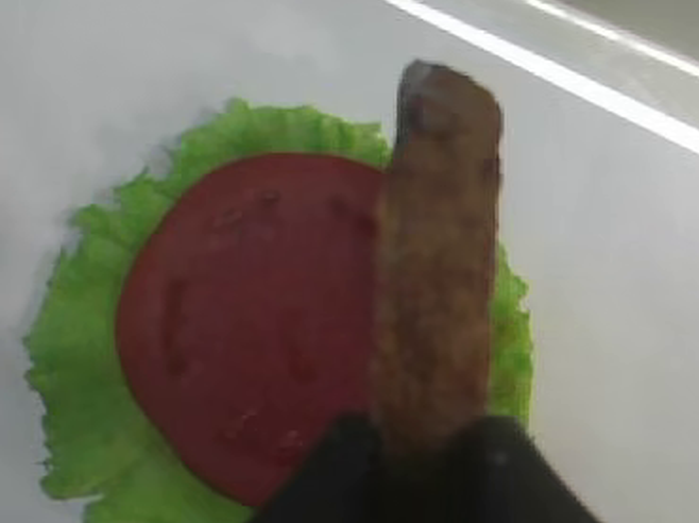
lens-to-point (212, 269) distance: 0.217m
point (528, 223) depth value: 0.236m
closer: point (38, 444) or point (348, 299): point (348, 299)
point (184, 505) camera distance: 0.228m
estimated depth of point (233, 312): 0.216m
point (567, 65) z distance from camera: 0.234m
